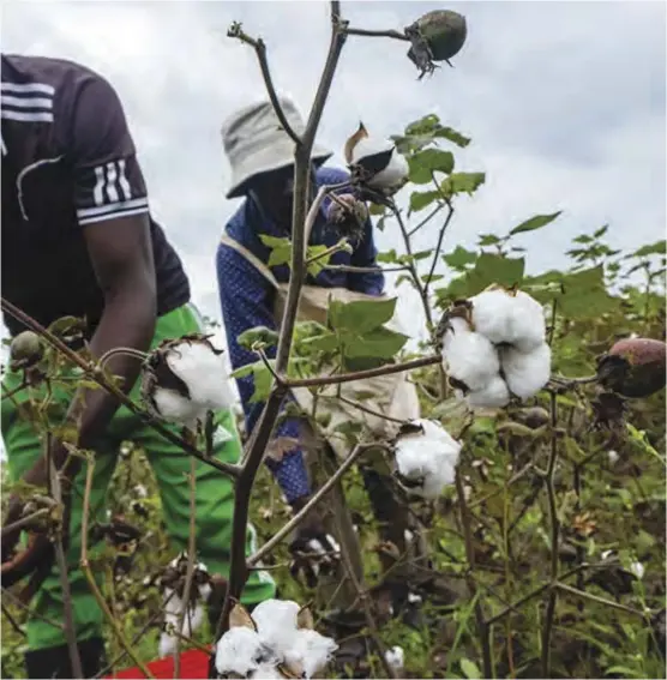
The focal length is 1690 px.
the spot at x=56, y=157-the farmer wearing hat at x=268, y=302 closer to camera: the spot at x=56, y=157
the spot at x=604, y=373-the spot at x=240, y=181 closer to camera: the spot at x=604, y=373
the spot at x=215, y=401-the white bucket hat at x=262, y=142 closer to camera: the spot at x=215, y=401
